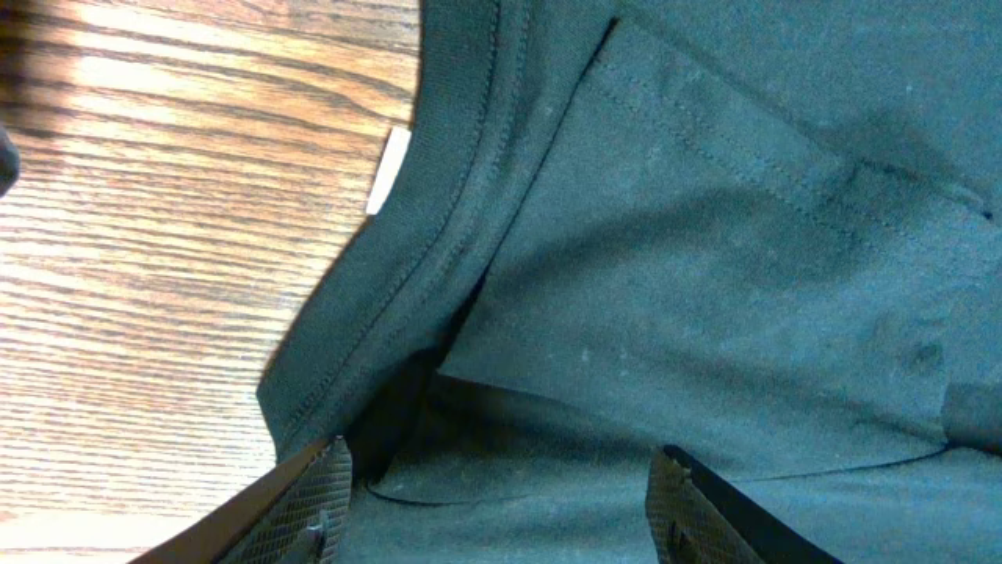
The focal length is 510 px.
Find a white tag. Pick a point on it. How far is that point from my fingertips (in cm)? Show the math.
Where the fingertips would meet: pixel (497, 463), depth ≈ 9.5 cm
White tag: pixel (395, 149), depth ≈ 14.5 cm
Ahead = object depth − fingertip depth = 14.5 − 9.5 = 5.0 cm
Right of the fingertips ≈ -3.0 cm
Down from the fingertips ≈ -7.2 cm
Straight-line distance = √(ahead² + right² + down²) = √(5.0² + (-3.0)² + (-7.2)²) = 9.3 cm
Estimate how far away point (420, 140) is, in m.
0.145
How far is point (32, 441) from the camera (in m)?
0.163
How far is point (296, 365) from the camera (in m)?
0.162
